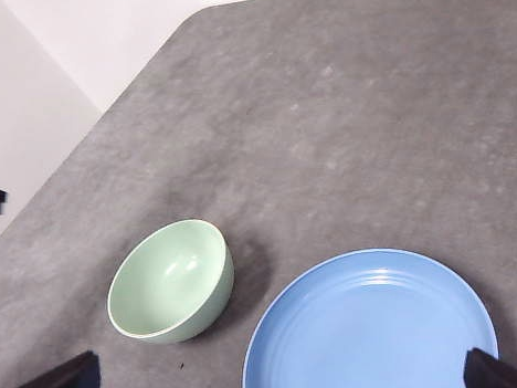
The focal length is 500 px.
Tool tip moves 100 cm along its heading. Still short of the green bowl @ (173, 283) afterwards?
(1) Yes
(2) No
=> (2) No
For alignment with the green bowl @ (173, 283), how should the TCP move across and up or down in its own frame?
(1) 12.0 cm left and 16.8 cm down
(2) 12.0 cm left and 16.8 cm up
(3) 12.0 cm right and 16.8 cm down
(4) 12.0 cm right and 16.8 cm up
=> (1) 12.0 cm left and 16.8 cm down
